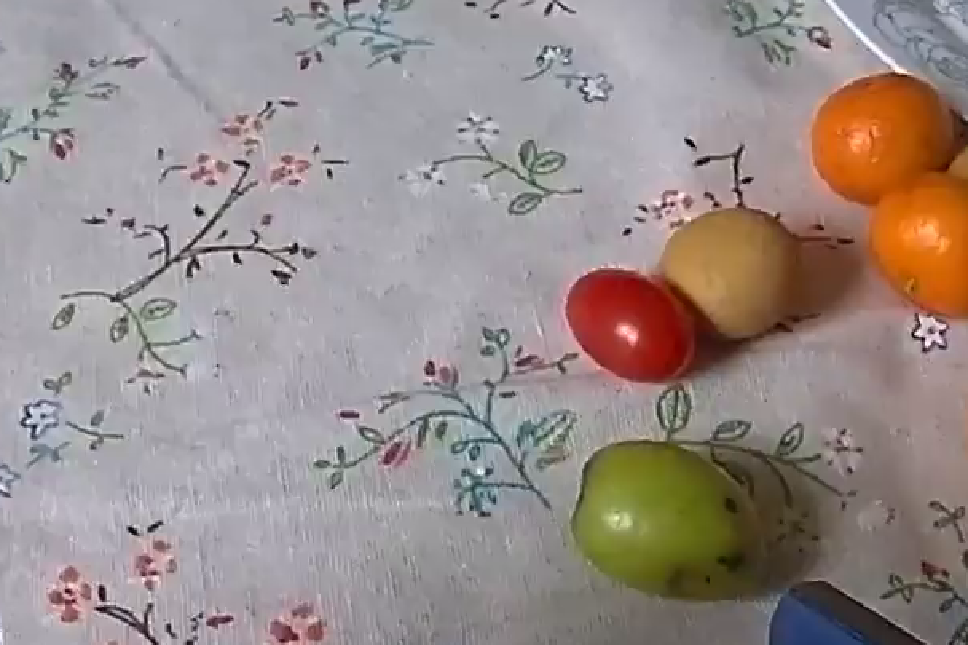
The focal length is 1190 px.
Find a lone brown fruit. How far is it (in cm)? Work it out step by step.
Position in the image: (732, 272)
Opposite edges: (691, 221), (790, 320)
Size in pixels = √((790 - 691)² + (320 - 221)²) = 140 px
Physical size ≈ 3.0 cm
Depth = focal length × physical size / size in pixels = 1190 × 3.0 / 140 = 25.5 cm
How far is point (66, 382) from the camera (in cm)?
25.7
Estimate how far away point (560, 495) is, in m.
0.23
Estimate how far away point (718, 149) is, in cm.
28.0
